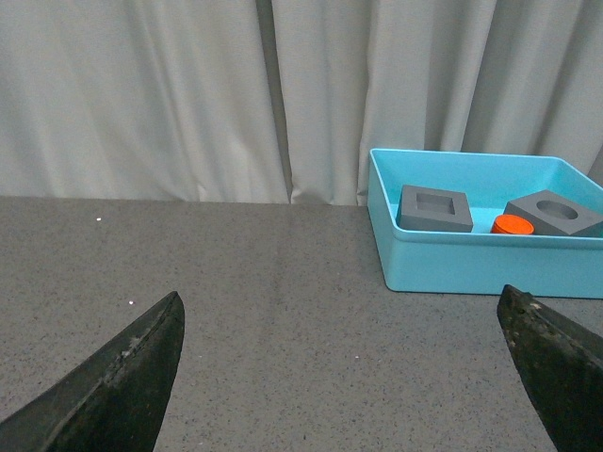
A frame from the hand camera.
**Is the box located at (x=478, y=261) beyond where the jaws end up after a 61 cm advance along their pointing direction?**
no

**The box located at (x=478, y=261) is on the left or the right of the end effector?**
right

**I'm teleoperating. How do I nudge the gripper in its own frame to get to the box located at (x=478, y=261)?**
right by 20.4 cm / down by 19.0 cm / forward by 29.5 cm

